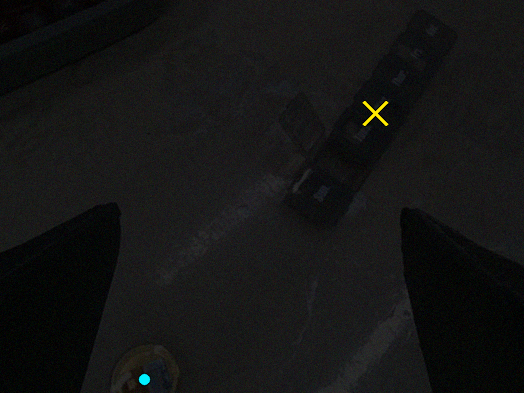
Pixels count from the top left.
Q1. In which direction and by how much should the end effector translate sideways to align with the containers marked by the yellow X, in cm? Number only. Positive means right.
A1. 7.4

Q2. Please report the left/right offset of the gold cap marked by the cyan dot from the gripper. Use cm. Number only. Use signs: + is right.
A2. -7.0

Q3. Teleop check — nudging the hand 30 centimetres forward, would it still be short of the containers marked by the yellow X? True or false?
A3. false

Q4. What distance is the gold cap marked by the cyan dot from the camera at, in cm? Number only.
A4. 26.7

